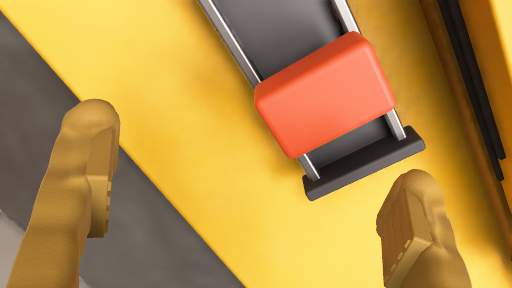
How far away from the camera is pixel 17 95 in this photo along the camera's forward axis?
0.747 ft

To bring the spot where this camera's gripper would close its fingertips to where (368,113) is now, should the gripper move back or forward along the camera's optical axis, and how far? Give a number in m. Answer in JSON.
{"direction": "forward", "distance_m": 0.021}

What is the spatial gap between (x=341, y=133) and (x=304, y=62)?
36 millimetres

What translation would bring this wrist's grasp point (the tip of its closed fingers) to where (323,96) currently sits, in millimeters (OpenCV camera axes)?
(28, -29, 17)

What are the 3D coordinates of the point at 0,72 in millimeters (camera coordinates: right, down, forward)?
(-156, -44, 220)

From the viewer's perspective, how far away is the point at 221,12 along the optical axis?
6.83 inches

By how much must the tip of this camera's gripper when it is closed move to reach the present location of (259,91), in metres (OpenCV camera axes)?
(0.001, -0.032, 0.027)

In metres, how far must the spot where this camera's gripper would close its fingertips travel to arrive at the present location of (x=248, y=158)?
0.100

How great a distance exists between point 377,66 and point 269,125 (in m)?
0.051

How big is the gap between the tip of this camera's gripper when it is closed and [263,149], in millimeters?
97

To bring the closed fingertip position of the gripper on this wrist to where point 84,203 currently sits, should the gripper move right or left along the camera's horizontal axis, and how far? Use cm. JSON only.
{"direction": "left", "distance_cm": 4.2}

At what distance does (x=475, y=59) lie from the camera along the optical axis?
0.169m

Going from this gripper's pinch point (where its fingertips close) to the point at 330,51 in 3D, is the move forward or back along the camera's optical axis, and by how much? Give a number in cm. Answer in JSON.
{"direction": "forward", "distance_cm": 1.9}

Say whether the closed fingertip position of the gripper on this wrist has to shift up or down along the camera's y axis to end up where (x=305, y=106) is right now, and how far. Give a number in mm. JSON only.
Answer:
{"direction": "up", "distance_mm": 25}

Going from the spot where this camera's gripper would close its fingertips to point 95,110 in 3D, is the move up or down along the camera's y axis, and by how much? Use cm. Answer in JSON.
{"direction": "up", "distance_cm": 1.9}

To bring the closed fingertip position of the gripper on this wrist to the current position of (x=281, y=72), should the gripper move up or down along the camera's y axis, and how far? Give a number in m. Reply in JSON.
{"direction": "up", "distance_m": 0.042}

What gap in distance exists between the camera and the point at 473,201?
0.253 m

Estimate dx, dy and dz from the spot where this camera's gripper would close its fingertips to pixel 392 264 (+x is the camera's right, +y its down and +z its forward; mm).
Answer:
(41, 28, -26)

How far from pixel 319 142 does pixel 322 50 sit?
4.1 cm

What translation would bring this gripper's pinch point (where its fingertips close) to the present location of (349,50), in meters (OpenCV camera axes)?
(0.037, -0.046, 0.010)
